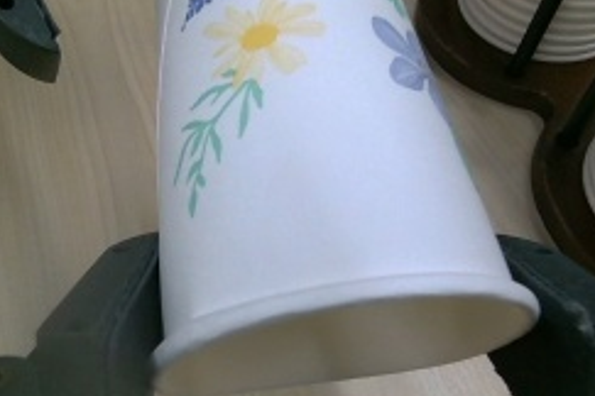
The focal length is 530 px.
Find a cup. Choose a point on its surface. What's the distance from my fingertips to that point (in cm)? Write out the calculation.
Where the fingertips would meet: at (322, 277), depth ≈ 11.2 cm
Cup: at (336, 279), depth ≈ 5.8 cm
Forward = object depth − fingertip depth = 5.8 − 11.2 = -5.4 cm
Right of the fingertips ≈ -0.3 cm
Down from the fingertips ≈ -0.4 cm
Total distance = √(forward² + right² + down²) = √((-5.4)² + (-0.3)² + (-0.4)²) = 5.4 cm
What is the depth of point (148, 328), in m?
0.076
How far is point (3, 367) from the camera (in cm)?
6.4
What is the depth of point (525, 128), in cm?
21.5
